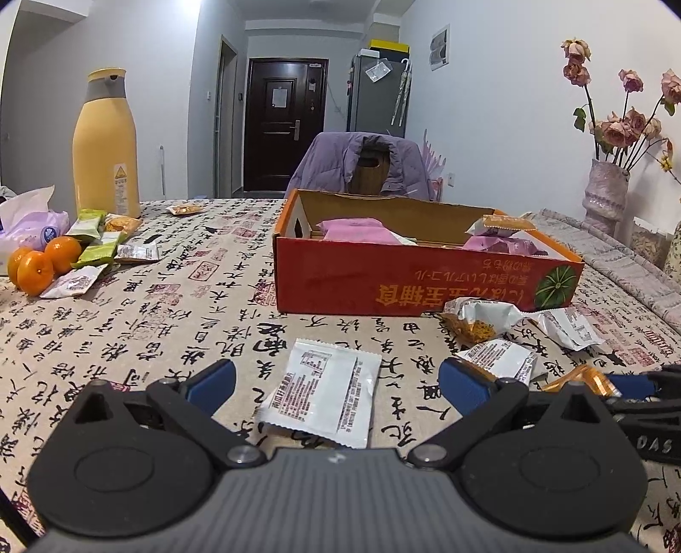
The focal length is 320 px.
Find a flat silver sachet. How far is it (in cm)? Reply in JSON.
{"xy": [324, 396], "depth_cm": 17.6}
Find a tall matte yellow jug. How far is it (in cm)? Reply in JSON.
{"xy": [107, 145], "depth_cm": 40.9}
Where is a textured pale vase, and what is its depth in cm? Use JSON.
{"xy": [605, 192], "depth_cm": 58.1}
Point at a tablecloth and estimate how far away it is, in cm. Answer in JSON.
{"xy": [170, 306], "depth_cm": 26.6}
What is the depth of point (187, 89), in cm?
207.3
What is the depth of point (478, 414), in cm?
7.4
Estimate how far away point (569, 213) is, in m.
0.893
